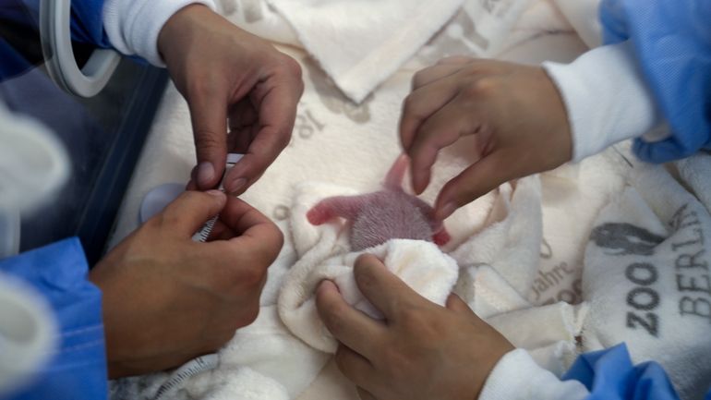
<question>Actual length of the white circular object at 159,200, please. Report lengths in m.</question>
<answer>About 0.046 m.</answer>
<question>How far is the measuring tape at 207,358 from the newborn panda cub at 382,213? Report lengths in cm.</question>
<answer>Just about 17.7 cm.</answer>
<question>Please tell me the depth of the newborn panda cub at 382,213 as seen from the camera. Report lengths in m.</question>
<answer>Looks like 0.791 m.</answer>
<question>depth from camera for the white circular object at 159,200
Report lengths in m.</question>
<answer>Approximately 0.839 m.</answer>
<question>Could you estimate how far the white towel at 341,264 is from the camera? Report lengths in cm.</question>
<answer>Depth: 77.1 cm.</answer>
